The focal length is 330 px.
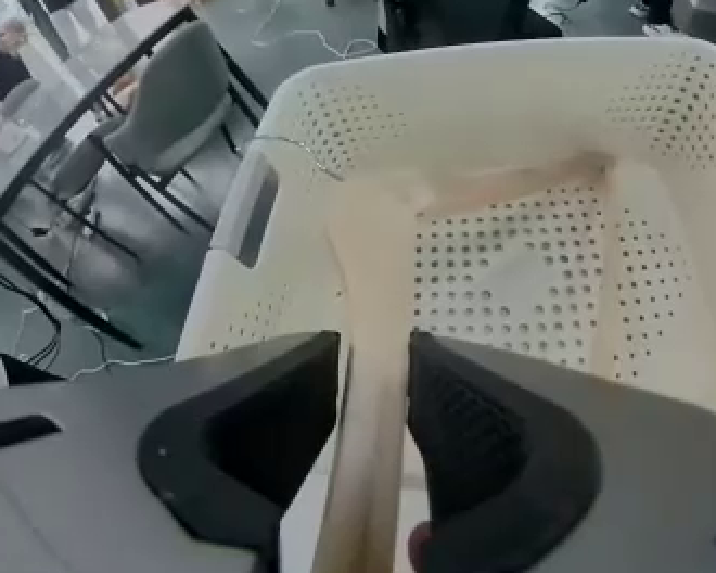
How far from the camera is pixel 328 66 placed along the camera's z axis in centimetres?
21.2

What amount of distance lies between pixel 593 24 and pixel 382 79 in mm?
2149

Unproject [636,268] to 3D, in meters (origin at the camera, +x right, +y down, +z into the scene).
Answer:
(0.234, 0.001, 0.230)

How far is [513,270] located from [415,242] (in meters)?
0.090

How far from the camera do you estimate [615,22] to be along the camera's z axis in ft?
3.900

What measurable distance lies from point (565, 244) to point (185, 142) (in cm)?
101.2

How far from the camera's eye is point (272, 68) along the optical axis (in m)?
1.718

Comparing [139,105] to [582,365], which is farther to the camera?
[139,105]

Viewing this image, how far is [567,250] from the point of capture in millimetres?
254

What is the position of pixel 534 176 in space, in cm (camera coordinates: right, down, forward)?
(17.4, -9.8, 28.0)

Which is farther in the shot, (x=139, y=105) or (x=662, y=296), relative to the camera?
(x=139, y=105)

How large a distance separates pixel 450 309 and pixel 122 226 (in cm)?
183.4

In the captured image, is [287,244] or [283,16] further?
[283,16]

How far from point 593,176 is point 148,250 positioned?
167.1 centimetres

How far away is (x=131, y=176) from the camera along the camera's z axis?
980 millimetres

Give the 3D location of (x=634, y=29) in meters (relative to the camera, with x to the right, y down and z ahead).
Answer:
(1.682, -1.370, 1.138)

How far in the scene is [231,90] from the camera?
1.014 metres

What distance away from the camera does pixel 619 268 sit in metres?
0.236

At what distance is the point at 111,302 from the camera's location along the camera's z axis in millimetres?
1364

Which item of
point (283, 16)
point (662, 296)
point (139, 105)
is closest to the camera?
point (662, 296)

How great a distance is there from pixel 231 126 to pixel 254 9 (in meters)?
1.746

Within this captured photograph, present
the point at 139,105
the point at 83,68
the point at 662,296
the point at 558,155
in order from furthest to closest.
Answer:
the point at 83,68 > the point at 139,105 > the point at 558,155 > the point at 662,296

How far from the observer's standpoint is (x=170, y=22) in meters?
0.807
